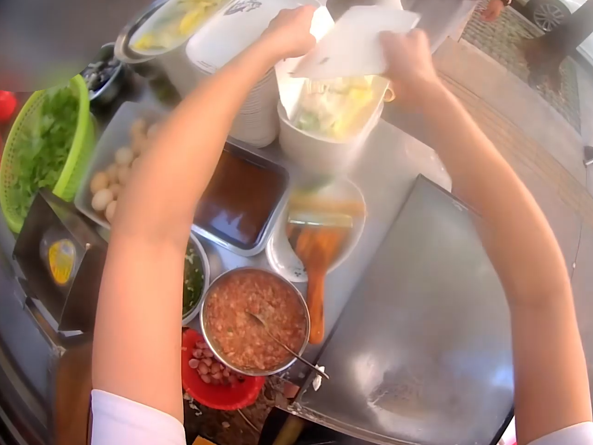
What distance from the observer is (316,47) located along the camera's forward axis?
1.063 ft

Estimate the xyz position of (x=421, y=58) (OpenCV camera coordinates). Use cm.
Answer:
(11.7, -16.8, 23.1)

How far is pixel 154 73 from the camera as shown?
60.1 cm

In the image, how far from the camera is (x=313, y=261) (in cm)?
50.8

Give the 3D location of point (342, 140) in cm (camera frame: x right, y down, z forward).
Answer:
(6.5, -12.3, 40.7)

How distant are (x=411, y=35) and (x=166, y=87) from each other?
0.64 meters

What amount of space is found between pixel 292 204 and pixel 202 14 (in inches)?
15.75

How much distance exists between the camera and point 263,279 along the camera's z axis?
450mm

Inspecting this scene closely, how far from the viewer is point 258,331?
0.44 m

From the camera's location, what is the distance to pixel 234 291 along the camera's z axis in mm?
447

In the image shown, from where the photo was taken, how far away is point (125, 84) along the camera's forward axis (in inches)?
24.33

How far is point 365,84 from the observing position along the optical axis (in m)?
0.42

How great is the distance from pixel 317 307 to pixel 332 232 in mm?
141

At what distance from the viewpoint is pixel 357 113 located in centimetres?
40.9

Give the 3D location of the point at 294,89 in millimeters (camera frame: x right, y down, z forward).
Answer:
(-10, -201, 402)
